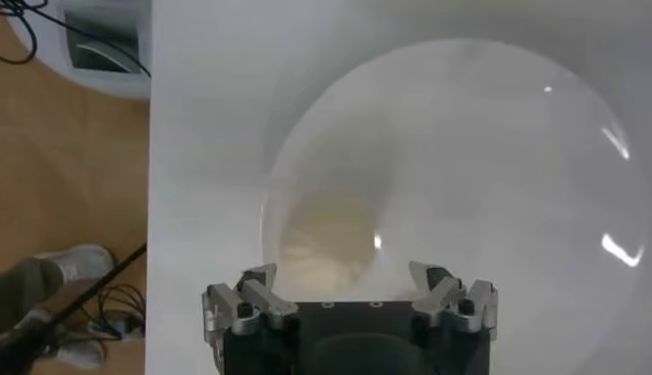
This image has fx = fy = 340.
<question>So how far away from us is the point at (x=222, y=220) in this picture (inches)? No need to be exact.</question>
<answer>12 in</answer>
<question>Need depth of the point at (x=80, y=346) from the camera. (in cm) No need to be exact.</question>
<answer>104 cm</answer>
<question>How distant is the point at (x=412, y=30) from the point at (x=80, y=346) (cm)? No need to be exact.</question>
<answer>129 cm</answer>
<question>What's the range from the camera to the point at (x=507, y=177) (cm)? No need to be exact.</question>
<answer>28 cm</answer>
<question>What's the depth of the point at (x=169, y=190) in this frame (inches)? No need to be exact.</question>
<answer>12 in</answer>
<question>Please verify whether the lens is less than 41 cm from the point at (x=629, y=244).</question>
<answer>yes</answer>
